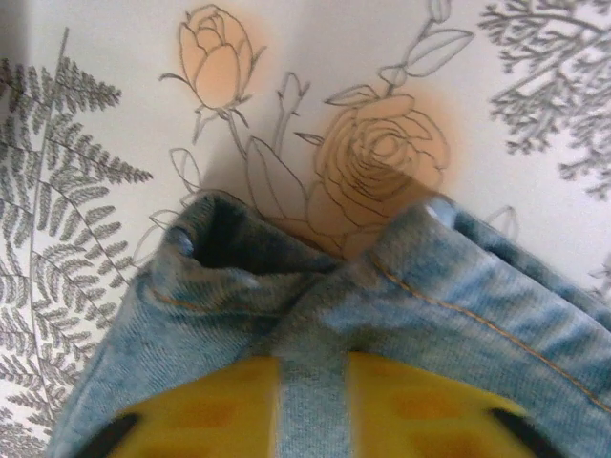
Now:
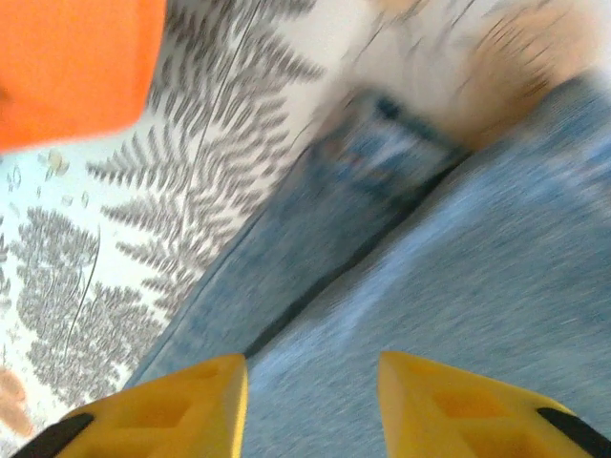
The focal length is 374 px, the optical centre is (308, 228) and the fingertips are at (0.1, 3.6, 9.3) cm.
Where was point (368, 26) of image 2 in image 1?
[188, 122]
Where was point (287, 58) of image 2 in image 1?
[103, 161]
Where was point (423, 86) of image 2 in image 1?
[267, 188]
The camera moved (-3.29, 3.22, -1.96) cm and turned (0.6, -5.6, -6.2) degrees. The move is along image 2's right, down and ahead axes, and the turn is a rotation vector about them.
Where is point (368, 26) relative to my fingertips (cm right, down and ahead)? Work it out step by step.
Same point in image 1: (188, 122)
Lens distortion: small
Without the rotation = (188, 122) rotated by (-0.6, 5.6, 6.2) degrees = (239, 119)
Disparity in x = 239 - 368 = -129 px
Pixels from centre = 239 - 308 = -69 px
Depth = (focal length * move right - pixels from centre * move ahead) / disparity = (374 * (-3.29) - (-69) * (-1.96)) / (-129) = (-1230.46 - 135.24) / (-129) = -1365.7 / (-129) = 10.6 cm
Right of the camera = (x - centre x) * depth / focal length = (368 - 308) * 10.6 / 374 = 1.7 cm
Down from the camera = (y - centre y) * depth / focal length = (26 - 228) * 10.6 / 374 = -5.7 cm
From the fingertips = (right, down, depth) - fingertips = (1.7, -5.7, 10.6) - (0.1, 3.6, 9.3) = (1.6, -9.3, 1.3) cm
Between the fingers? no
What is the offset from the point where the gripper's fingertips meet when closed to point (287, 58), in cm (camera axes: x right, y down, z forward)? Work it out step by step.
Same point in image 1: (103, 161)
Lens distortion: small
Without the rotation = (103, 161) rotated by (-0.6, 5.6, 6.2) degrees = (156, 149)
Disparity in x = 156 - 287 = -131 px
Pixels from centre = 156 - 308 = -152 px
Depth = (focal length * move right - pixels from centre * move ahead) / disparity = (374 * (-3.29) - (-152) * (-1.96)) / (-131) = (-1230.46 - 297.92) / (-131) = -1528.38 / (-131) = 11.7 cm
Right of the camera = (x - centre x) * depth / focal length = (287 - 308) * 11.7 / 374 = -0.7 cm
Down from the camera = (y - centre y) * depth / focal length = (58 - 228) * 11.7 / 374 = -5.3 cm
From the fingertips = (right, down, depth) - fingertips = (-0.7, -5.3, 11.7) - (0.1, 3.6, 9.3) = (-0.8, -8.9, 2.4) cm
Between the fingers? no
